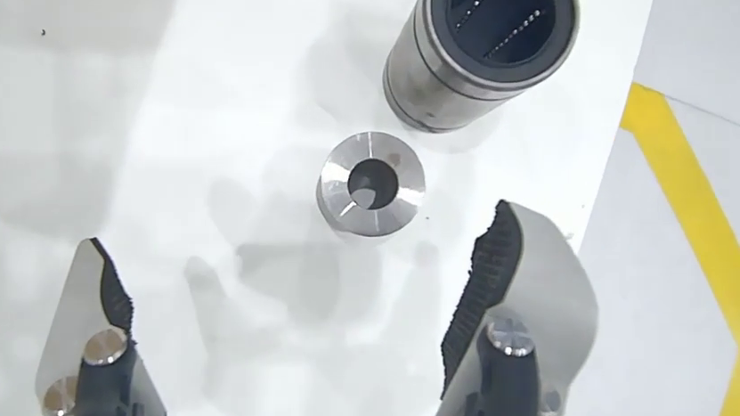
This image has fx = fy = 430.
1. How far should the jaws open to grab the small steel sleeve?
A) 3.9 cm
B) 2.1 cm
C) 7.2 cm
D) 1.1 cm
A
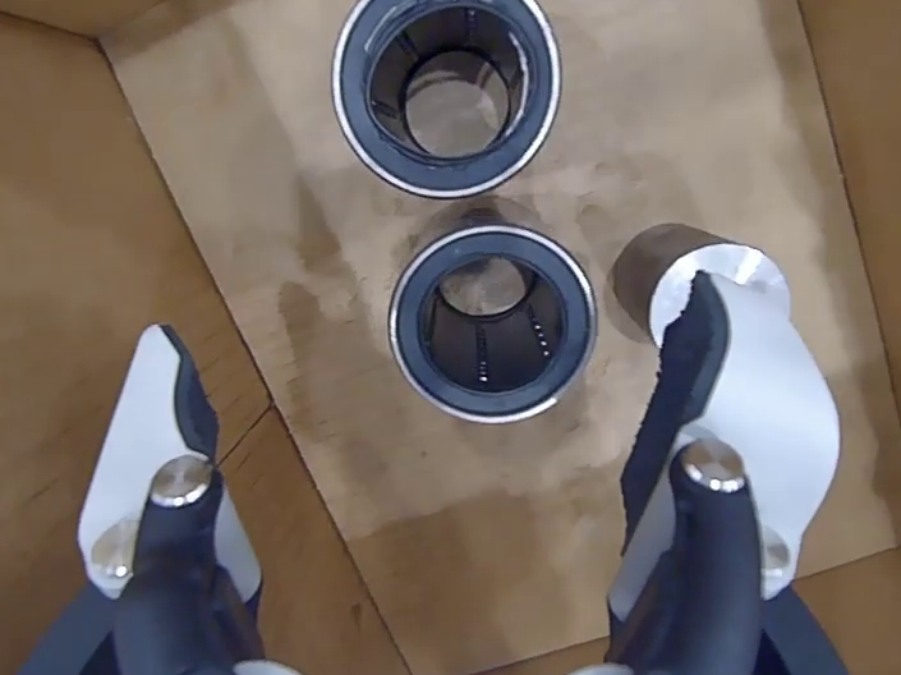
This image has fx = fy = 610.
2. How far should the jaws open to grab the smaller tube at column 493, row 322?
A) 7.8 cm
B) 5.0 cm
B
